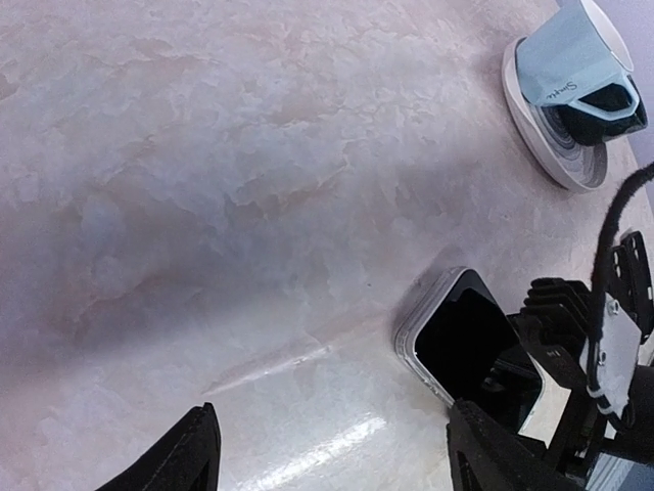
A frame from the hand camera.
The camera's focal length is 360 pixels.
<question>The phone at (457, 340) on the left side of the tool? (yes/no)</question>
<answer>no</answer>
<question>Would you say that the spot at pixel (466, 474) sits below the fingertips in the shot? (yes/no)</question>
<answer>yes</answer>
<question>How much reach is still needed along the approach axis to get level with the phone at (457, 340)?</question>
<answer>0.099 m</answer>
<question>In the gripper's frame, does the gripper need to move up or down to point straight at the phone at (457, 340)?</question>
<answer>down</answer>
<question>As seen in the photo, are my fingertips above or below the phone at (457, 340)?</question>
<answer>below</answer>
